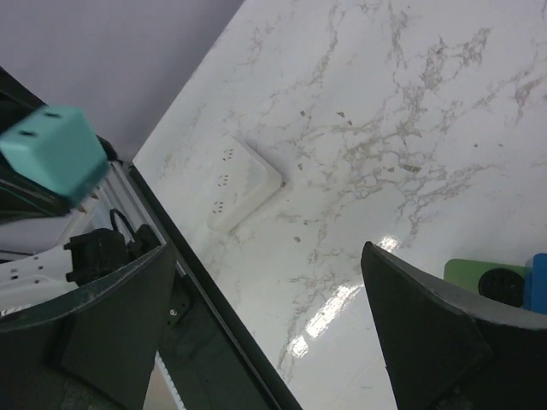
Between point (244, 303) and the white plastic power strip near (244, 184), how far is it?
roughly 0.169 metres
